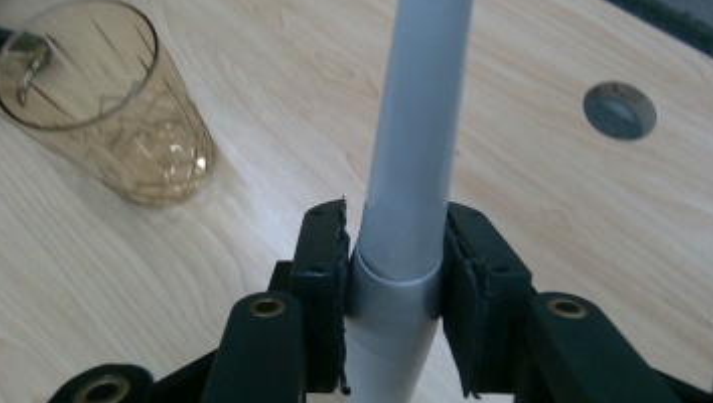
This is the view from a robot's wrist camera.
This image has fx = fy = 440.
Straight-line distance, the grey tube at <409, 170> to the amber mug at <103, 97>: 25.8 cm.
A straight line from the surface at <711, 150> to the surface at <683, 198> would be 4.6 cm long.
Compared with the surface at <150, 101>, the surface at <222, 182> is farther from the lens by 8.3 cm.
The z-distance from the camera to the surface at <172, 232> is 27.6 cm.
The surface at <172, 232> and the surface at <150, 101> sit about 9.8 cm from each other.
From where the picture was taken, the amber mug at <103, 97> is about 26.8 cm away.
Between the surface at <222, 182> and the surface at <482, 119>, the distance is 18.3 cm.
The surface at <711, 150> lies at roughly 29.4 cm from the camera.
